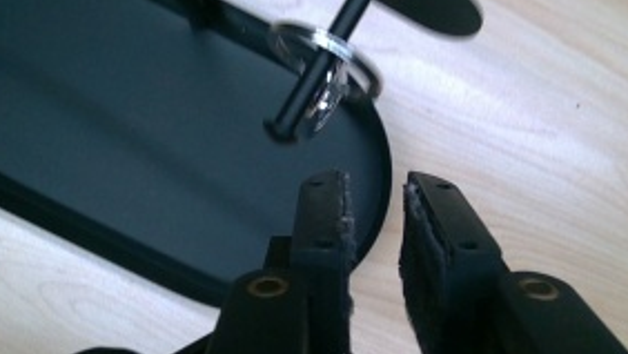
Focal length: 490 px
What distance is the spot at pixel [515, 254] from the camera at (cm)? Around 29.4 cm.
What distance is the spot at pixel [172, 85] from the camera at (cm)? Around 29.3 cm.
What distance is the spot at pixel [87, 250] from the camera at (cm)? Around 29.0 cm.
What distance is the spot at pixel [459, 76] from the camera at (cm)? Around 29.8 cm.
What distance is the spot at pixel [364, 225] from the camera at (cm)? Around 29.1 cm.
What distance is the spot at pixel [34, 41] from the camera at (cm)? Around 29.3 cm.
